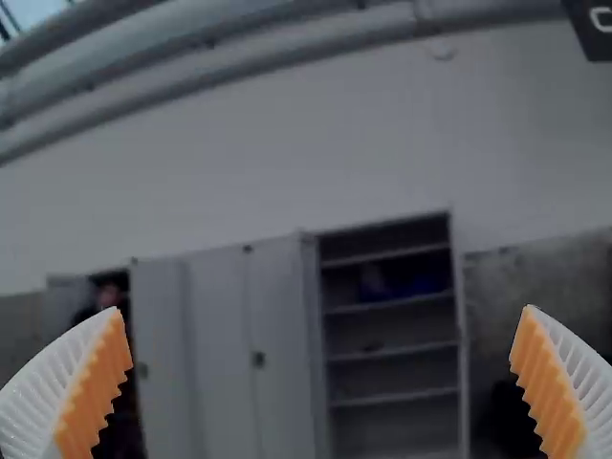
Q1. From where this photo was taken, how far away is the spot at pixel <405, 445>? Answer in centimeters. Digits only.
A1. 362

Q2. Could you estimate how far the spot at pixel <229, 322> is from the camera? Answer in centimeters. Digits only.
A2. 375

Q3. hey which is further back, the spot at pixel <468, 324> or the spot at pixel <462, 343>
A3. spot at pixel <468, 324>

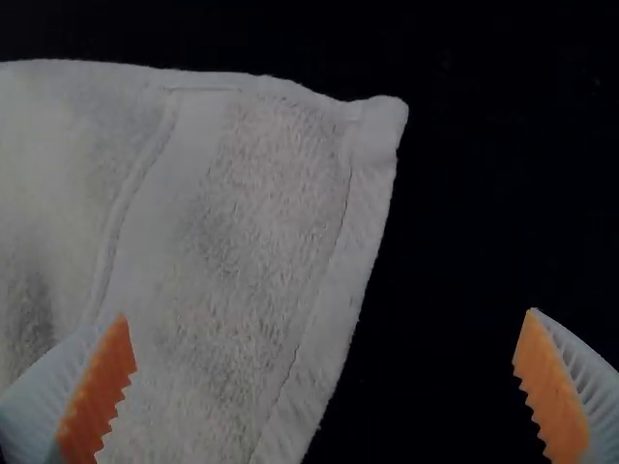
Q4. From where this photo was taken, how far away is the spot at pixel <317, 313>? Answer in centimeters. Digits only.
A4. 14

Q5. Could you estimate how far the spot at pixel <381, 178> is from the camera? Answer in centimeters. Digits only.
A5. 15

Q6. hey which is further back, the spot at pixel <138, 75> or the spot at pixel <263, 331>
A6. spot at pixel <138, 75>

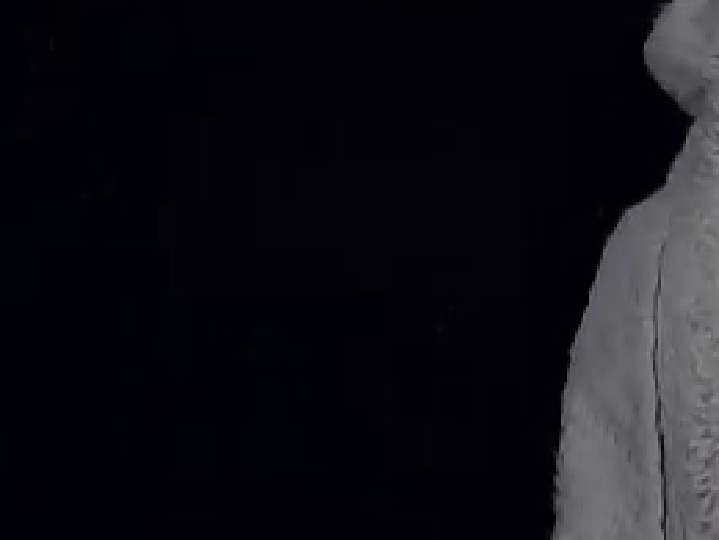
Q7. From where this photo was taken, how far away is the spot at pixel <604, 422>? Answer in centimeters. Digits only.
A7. 16

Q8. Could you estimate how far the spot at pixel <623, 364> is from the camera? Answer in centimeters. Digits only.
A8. 16

